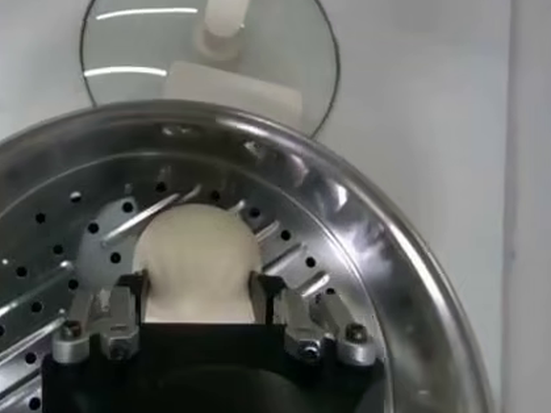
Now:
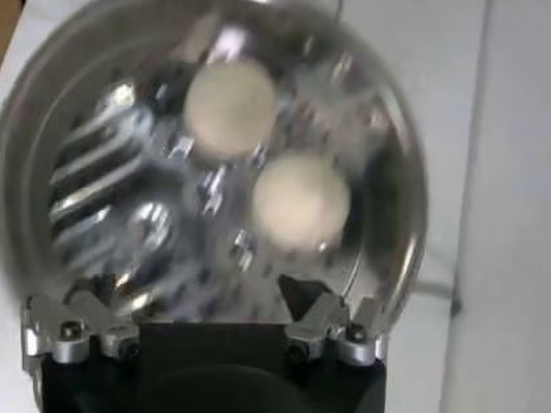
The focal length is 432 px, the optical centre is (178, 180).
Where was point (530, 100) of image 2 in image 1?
out of view
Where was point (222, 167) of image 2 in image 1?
hidden
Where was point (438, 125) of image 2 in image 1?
[464, 208]
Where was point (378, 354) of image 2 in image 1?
on the gripper
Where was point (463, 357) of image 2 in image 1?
out of view
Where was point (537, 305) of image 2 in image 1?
out of view
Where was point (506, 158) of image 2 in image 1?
out of view
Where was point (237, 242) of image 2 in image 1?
out of view
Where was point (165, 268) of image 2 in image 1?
out of view
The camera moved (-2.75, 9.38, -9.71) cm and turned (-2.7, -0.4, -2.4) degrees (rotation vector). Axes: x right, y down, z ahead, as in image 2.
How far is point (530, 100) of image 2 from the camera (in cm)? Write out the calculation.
Same point in image 1: out of view, so can't triangulate
Depth ≈ 53.7 cm
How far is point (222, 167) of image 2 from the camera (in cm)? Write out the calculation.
Same point in image 1: hidden, so can't triangulate
Depth ≈ 36.4 cm
